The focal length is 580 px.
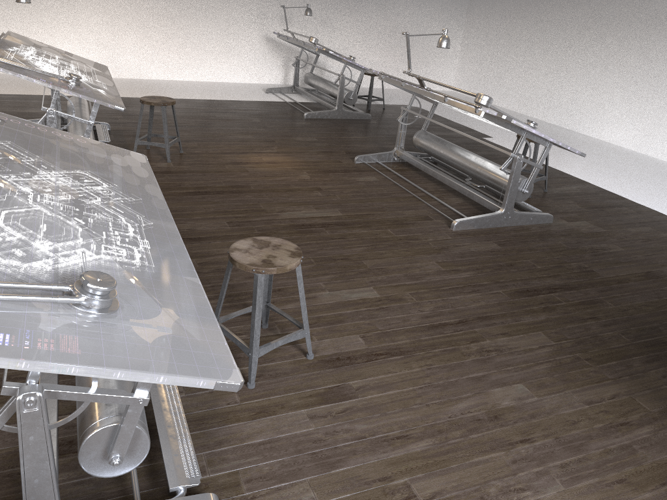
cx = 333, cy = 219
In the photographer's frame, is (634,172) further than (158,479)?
Yes

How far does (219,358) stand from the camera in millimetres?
1525

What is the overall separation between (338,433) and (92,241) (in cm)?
115

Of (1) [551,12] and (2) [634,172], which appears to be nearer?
(2) [634,172]

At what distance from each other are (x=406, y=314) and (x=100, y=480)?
1.71 meters

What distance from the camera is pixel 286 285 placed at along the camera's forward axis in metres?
3.26

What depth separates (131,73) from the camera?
8.96 m

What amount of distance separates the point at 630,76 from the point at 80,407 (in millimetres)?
8169

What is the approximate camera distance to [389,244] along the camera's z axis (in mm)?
3962

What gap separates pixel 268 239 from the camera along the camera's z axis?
2558 millimetres

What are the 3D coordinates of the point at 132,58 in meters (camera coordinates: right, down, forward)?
(-3.10, -2.49, 8.89)

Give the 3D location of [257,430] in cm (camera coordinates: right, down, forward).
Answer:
(-29, 80, 218)

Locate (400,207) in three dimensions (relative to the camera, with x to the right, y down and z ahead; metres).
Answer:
(0.55, -0.10, 4.70)

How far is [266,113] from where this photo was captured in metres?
7.56

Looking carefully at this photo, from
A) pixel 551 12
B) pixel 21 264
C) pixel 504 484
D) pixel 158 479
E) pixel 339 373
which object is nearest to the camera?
pixel 21 264

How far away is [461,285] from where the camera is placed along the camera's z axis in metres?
3.49

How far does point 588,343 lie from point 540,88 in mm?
7140

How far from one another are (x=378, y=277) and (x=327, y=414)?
128 cm

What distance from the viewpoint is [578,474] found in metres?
2.14

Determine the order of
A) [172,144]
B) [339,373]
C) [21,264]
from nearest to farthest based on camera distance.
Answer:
[21,264]
[339,373]
[172,144]

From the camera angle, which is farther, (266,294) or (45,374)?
(266,294)

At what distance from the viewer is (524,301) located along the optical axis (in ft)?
11.1

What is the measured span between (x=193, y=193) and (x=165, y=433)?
2720 millimetres
